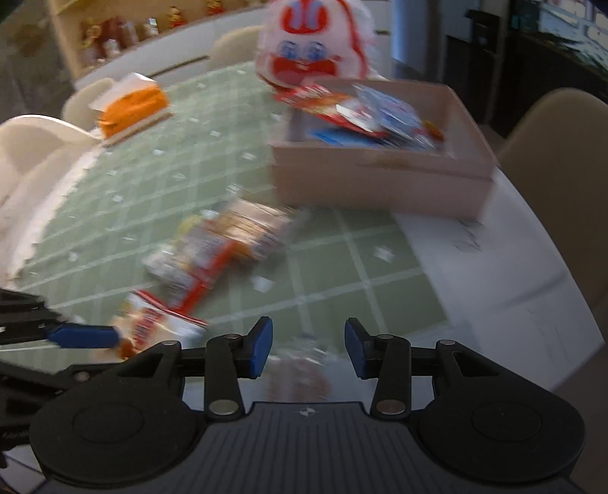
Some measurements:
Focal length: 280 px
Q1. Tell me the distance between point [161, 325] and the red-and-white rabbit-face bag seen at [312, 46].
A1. That's roughly 17.4 inches.

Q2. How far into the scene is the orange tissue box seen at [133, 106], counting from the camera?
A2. Somewhere near 17.3 inches.

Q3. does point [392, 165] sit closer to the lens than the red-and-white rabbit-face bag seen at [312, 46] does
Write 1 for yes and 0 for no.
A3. 1

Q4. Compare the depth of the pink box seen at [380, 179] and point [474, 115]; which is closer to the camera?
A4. The pink box seen at [380, 179] is the nearer one.

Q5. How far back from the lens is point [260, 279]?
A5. Roughly 8.7 inches.

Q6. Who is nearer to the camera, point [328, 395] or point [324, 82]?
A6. Point [328, 395], it seems.

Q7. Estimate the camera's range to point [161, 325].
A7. I'd say 7.2 inches.

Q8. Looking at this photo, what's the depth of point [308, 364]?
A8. Somewhere near 6.9 inches.

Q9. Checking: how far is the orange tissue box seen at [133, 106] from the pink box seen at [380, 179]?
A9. That's roughly 20.8 inches.

